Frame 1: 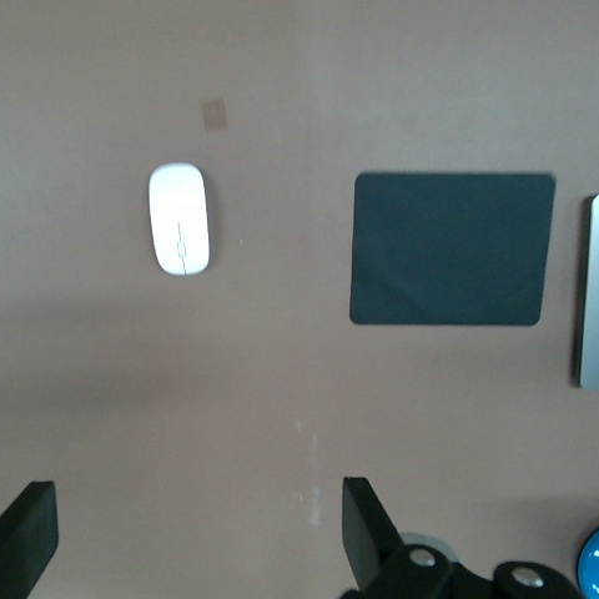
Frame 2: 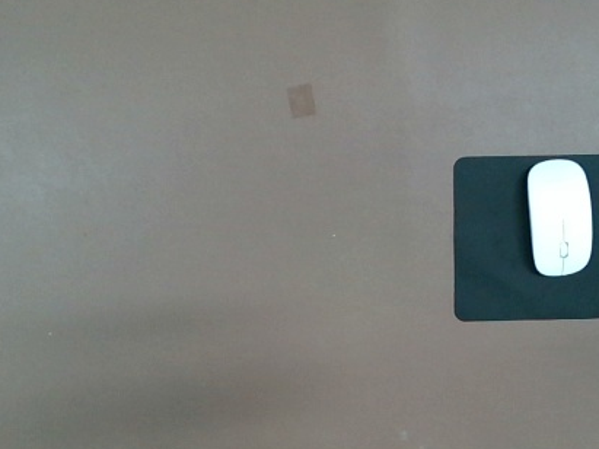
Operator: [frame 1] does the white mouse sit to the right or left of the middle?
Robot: Left.
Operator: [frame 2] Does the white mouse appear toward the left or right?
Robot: Right.
